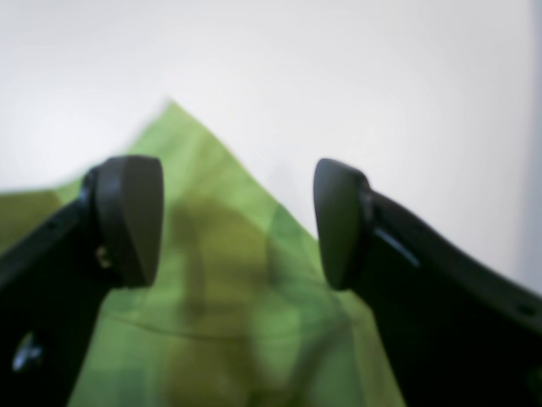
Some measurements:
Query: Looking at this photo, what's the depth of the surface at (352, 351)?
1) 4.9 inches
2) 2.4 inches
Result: 1
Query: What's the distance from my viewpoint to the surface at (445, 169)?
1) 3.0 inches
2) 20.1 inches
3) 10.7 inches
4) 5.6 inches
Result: 4
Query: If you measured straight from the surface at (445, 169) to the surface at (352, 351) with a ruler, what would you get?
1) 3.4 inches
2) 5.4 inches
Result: 1
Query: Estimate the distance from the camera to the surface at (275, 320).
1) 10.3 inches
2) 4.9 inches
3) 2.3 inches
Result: 2
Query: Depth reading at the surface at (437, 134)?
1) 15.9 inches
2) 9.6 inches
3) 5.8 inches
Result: 3
